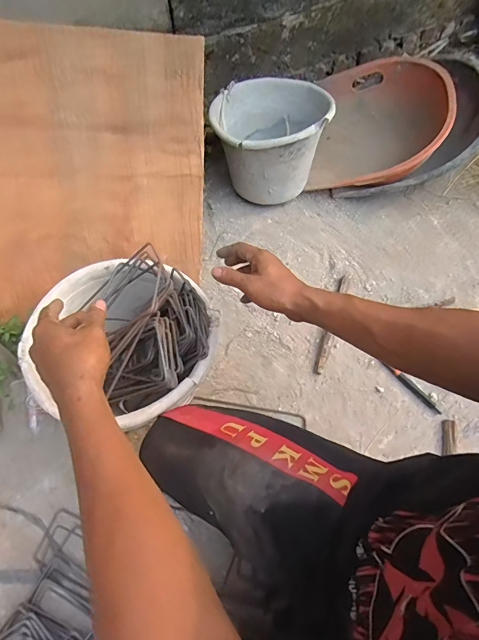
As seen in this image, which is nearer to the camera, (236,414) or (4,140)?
(236,414)

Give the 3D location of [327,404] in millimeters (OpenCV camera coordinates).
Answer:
(187, 179, 836)

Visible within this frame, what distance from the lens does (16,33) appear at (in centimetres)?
68.1

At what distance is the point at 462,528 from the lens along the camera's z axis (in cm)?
26.9

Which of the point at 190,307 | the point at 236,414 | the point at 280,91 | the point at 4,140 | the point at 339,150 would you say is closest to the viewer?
the point at 236,414

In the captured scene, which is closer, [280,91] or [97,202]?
[97,202]

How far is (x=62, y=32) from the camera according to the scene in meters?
0.689

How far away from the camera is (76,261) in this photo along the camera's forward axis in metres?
0.830

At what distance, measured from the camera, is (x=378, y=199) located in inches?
41.03

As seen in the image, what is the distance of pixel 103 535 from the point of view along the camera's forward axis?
285 mm

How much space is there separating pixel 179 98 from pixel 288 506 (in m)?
0.708

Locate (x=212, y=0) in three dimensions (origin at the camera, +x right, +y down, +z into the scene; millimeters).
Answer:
(-67, -798, 988)

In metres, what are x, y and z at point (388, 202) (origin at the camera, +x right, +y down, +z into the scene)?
(0.395, -0.312, 1.046)

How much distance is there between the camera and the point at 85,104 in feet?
2.395

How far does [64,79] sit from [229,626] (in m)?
0.841

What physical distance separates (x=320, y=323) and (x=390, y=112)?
0.931m

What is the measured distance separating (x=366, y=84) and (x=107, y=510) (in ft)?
4.333

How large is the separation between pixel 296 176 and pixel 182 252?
35.7cm

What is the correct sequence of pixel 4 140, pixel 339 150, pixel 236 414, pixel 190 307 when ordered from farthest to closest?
pixel 339 150 → pixel 4 140 → pixel 190 307 → pixel 236 414

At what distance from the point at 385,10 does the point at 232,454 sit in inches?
55.15

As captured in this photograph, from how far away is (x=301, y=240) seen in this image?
99.8 cm

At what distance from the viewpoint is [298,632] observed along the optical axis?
1.539 ft
